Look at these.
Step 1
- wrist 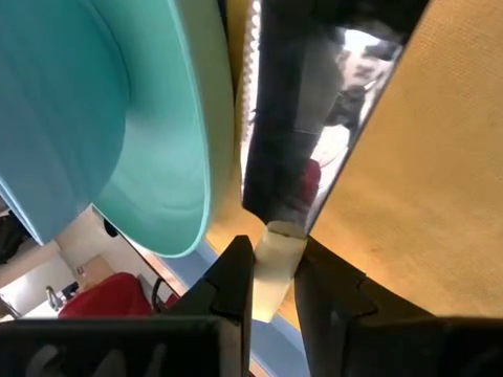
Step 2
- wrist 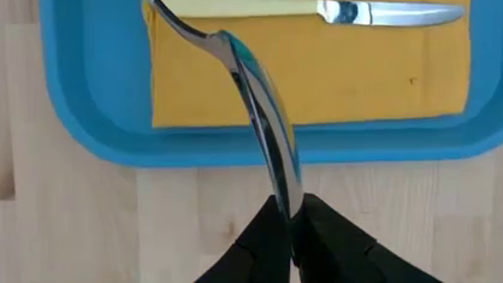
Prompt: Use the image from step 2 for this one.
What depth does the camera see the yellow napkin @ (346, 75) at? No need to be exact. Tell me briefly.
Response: Roughly 11 inches.

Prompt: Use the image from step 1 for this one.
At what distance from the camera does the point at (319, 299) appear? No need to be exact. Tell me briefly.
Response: Looks like 3 inches.

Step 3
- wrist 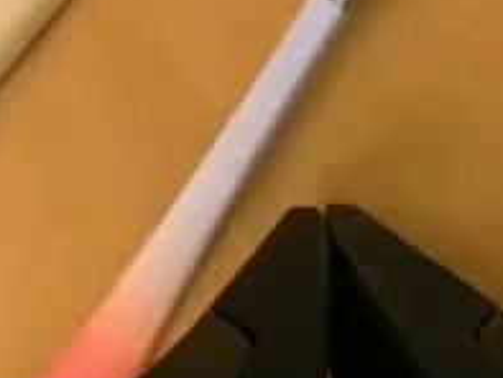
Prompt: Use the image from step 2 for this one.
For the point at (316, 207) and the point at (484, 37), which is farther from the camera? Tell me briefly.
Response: Farther: the point at (484, 37)

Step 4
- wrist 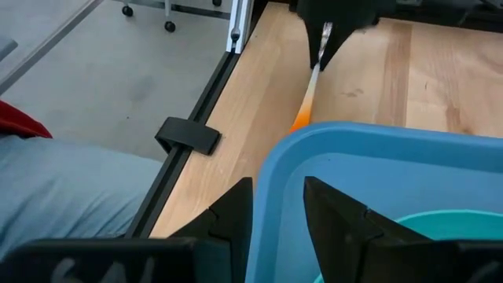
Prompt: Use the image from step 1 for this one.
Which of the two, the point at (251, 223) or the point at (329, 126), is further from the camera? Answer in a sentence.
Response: The point at (251, 223) is deeper.

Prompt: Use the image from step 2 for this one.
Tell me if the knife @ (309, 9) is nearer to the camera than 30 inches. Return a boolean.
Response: true

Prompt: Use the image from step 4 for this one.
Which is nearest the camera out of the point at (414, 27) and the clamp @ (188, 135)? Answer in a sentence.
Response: It's the clamp @ (188, 135).

